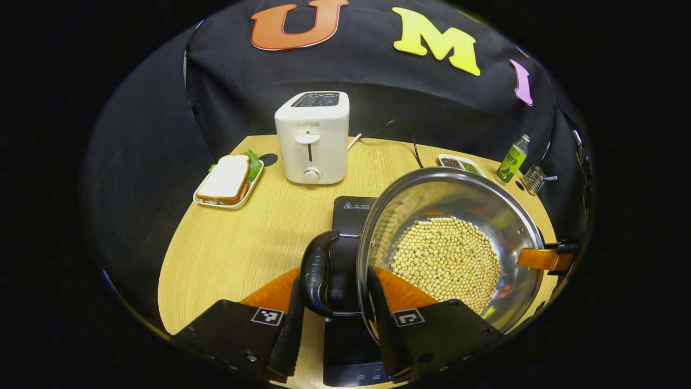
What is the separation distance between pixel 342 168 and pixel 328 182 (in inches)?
1.55

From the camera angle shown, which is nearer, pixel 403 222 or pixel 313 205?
pixel 403 222

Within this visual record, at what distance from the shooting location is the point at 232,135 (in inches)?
19.14

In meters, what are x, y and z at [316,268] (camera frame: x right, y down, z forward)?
(-0.019, 0.056, 0.112)

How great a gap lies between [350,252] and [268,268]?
115 mm

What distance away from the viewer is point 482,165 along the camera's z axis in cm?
43.7

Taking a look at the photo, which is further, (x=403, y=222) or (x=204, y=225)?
(x=204, y=225)

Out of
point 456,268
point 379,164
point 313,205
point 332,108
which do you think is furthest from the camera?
point 379,164

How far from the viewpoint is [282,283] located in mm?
106

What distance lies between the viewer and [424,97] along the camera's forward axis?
0.41m

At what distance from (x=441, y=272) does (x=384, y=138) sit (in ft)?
1.57

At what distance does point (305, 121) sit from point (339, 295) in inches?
9.83

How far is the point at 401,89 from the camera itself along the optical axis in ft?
1.30

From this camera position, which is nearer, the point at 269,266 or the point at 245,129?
the point at 269,266

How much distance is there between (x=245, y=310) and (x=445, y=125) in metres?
0.68

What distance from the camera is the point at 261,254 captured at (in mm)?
212

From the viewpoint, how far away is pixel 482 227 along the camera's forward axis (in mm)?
203

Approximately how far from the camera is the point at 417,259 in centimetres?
18.2

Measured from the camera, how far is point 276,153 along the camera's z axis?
38.4cm

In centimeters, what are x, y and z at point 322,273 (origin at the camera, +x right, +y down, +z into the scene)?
(-1.5, 6.0, 11.0)

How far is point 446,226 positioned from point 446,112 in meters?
0.48

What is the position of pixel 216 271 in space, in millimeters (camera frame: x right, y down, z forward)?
(-186, 122, 178)

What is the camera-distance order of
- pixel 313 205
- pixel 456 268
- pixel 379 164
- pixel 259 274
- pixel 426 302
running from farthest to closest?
pixel 379 164, pixel 313 205, pixel 259 274, pixel 456 268, pixel 426 302
